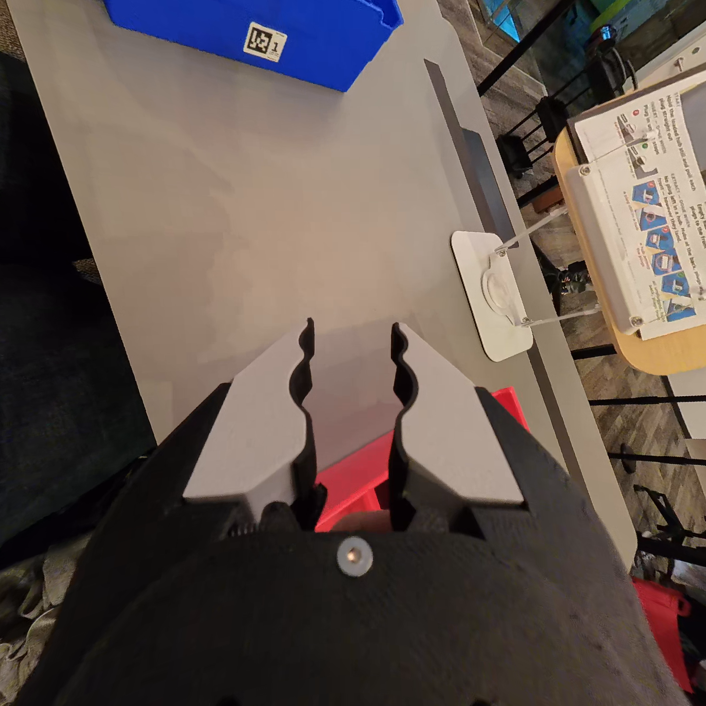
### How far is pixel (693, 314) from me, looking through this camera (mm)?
about 353 mm

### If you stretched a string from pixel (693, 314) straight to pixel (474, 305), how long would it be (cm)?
about 24.6 cm

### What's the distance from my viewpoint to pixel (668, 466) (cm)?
about 309.9 cm

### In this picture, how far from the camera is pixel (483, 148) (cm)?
about 62.3 cm

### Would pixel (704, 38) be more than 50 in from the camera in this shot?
yes

